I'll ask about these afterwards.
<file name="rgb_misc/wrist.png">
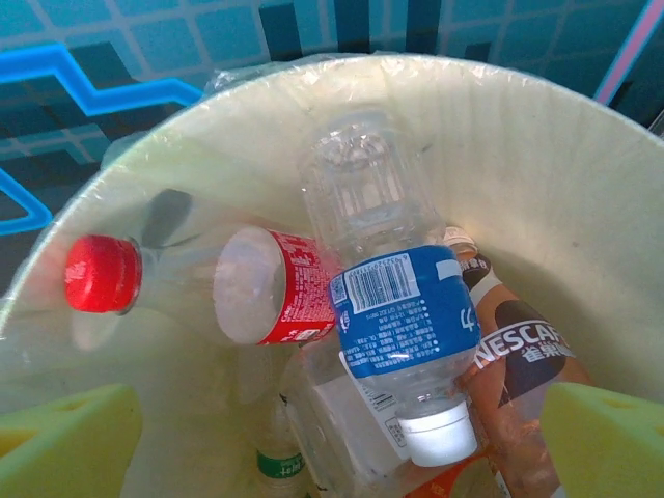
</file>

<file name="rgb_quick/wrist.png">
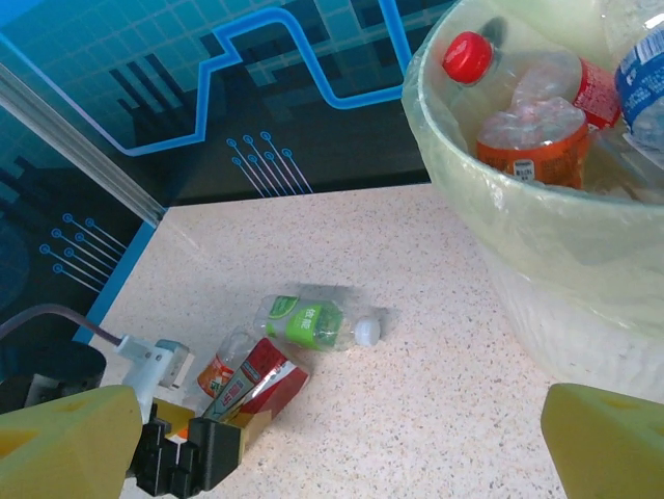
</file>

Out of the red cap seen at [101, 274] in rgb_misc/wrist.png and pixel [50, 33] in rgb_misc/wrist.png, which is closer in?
red cap seen at [101, 274] in rgb_misc/wrist.png

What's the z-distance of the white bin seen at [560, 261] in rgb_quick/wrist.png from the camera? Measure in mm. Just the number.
184

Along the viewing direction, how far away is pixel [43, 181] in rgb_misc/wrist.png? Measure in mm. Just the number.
315

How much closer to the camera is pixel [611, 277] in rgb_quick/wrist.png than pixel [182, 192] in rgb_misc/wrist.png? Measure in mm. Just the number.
27

